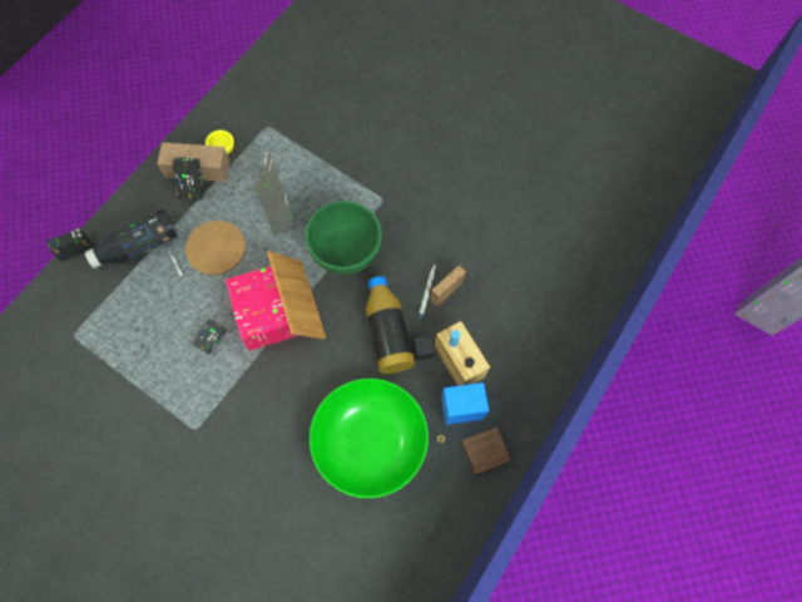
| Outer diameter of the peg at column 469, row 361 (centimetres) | 1.6 |
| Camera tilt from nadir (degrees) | 21 |
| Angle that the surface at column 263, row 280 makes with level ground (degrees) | 0 |
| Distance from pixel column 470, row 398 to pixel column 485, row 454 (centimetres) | 9.8 |
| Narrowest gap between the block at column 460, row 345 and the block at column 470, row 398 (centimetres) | 0.6 |
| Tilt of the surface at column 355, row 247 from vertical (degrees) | 90 |
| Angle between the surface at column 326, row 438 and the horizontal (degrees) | 42 |
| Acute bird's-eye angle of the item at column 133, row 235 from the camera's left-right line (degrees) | 29 |
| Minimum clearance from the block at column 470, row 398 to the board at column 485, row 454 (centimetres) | 2.0 |
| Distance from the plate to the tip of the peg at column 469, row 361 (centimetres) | 0.9 |
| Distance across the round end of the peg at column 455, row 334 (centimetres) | 1.4 |
